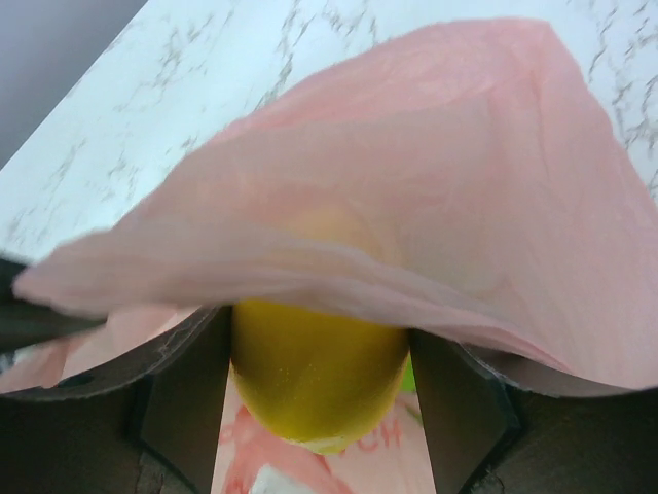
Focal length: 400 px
The range from the camera to the spot at (514, 394) is 6.5 cm.
In the comparison between the spot at (94, 84) and the spot at (362, 331), the closer to the camera is the spot at (362, 331).
For the spot at (268, 346) versus the spot at (555, 388), the deeper object is the spot at (268, 346).
The spot at (600, 349) and the spot at (268, 346) are 18.5 cm apart.
Straight-line distance, the spot at (514, 394) to the spot at (94, 84): 56.4 cm.
Between the spot at (204, 374) and the spot at (600, 349), the nearer to the camera turns out to be the spot at (204, 374).
